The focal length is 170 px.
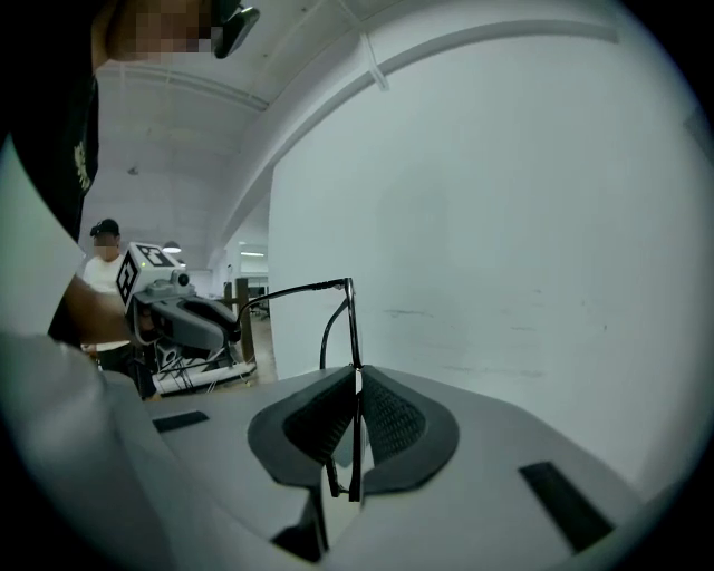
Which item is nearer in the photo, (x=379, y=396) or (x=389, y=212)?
(x=379, y=396)

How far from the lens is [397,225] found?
0.508 metres

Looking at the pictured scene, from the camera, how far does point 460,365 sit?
390 mm

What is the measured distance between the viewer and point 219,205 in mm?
3223

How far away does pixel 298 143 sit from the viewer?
36.58 inches

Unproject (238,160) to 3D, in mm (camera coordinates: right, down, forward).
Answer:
(-2140, -2164, 2168)

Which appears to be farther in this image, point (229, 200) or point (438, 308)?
point (229, 200)

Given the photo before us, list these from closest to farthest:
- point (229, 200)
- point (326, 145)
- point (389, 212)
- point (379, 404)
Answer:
point (379, 404) < point (389, 212) < point (326, 145) < point (229, 200)

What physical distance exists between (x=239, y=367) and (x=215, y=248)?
356.2 cm

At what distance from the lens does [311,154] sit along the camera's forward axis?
81.7 centimetres

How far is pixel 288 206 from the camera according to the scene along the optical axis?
0.964 metres

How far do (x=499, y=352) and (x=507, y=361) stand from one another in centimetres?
3.2

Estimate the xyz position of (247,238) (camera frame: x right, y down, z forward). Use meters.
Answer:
(-3.232, -1.284, 4.202)

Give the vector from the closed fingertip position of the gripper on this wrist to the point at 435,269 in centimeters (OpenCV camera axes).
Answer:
(21.6, -9.0, 33.2)

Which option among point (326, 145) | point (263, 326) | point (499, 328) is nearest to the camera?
point (499, 328)

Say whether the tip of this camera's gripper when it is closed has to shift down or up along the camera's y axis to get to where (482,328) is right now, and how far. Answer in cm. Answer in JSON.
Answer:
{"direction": "down", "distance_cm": 6.2}

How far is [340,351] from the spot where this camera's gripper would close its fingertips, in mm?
625

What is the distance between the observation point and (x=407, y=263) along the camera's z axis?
490 millimetres

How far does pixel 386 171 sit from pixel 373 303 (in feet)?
1.547

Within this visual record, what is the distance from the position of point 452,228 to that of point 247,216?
8.850 feet

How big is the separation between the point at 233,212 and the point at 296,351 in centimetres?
222.9

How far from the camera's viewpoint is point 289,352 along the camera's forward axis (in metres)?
0.984

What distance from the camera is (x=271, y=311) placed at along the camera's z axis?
1.138m

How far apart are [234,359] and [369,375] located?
2.914 m

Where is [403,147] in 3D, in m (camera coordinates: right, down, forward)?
(0.150, -0.466, 0.477)

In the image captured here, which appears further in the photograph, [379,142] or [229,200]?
[229,200]

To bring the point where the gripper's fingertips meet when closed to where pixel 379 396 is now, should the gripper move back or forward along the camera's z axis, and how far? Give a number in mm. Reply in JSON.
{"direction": "back", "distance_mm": 23}
